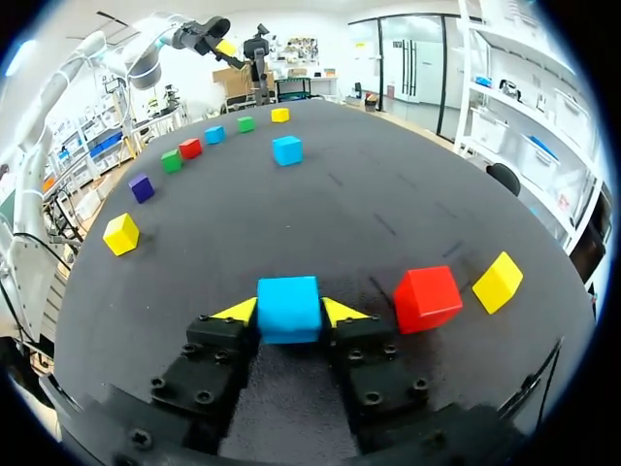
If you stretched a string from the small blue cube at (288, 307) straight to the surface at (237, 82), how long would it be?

154.3 inches.

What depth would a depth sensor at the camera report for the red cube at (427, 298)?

3.4 inches.

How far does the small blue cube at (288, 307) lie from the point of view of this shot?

3.6 inches.

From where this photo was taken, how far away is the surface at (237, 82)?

111.9 inches.

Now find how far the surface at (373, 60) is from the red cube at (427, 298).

196.6 inches.

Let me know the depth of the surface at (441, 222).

6.6 inches.

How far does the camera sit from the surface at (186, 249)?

6.5 inches.

